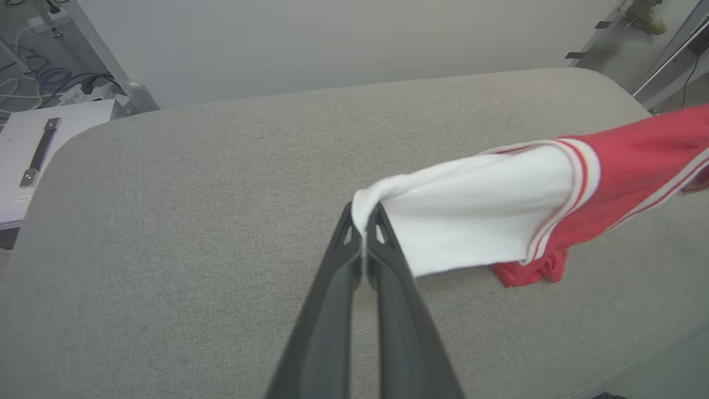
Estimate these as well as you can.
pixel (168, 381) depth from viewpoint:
24.0 cm.
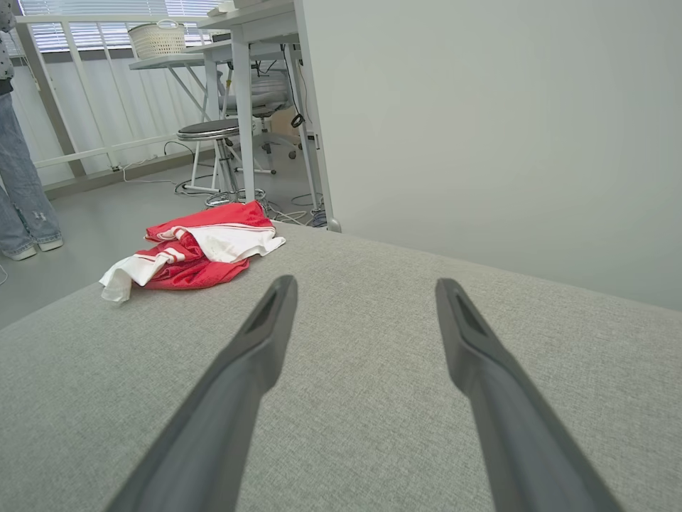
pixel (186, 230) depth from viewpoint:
45.3 cm.
